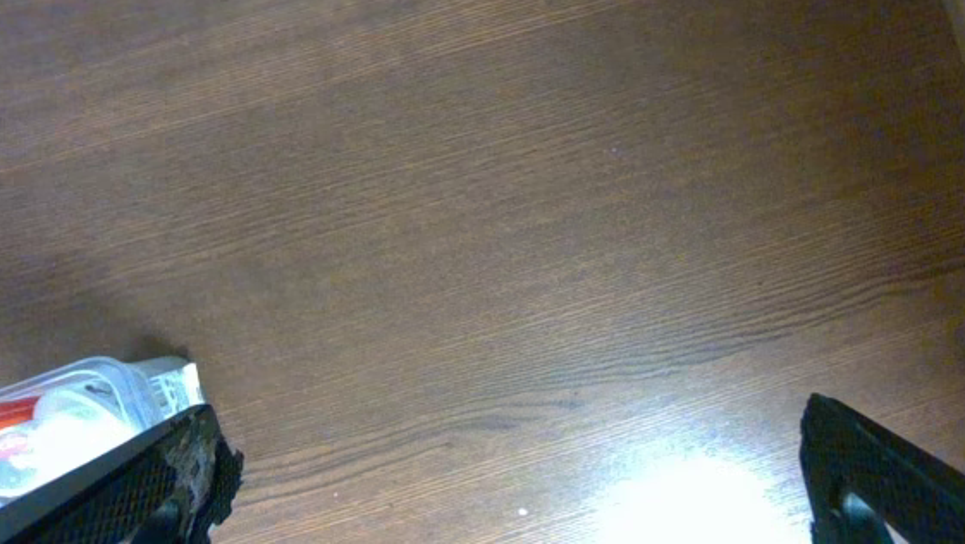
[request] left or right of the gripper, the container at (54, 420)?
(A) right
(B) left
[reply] (B)
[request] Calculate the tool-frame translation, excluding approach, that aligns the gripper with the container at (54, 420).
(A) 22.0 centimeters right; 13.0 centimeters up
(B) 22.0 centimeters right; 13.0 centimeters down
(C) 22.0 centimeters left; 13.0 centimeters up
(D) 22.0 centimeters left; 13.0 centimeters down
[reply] (D)
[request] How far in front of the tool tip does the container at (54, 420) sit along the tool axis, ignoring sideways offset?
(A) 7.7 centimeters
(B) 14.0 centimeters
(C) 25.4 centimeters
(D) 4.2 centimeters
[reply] (B)
